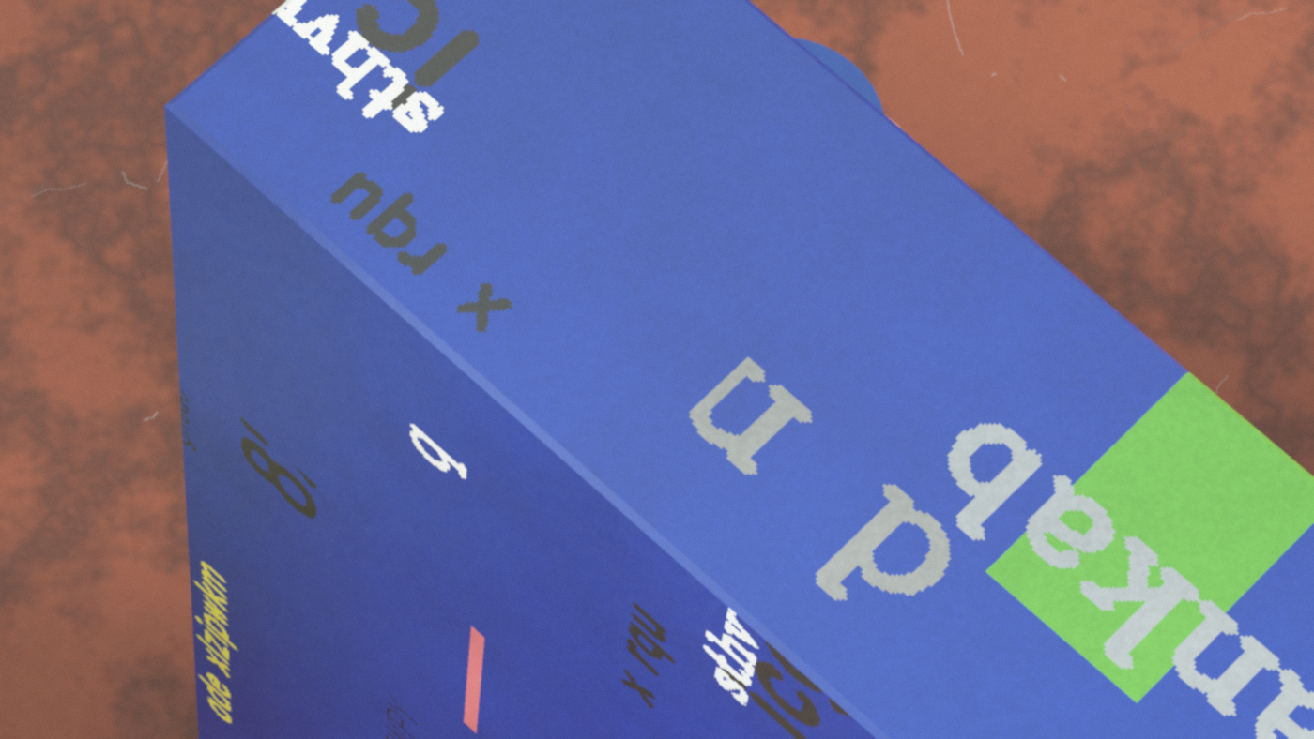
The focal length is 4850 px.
ok so point column 254, row 663 and point column 1, row 686, which one is further away from the camera in this shot

point column 1, row 686

Along the viewing direction, how far away is point column 475, row 354 in cm?

51.8 cm

What's the distance to point column 130, row 127 from the camera position in cm?

84.1 cm

What's the distance from my viewpoint to point column 1233, row 168 in cm?

85.2 cm

Check: point column 302, row 308 nearer than 100 cm to camera?

yes

depth from camera for point column 1286, row 282
Measure in cm.

84.3 cm

What distance separates point column 1233, row 168 from point column 130, row 127 in cm?

19.3 cm

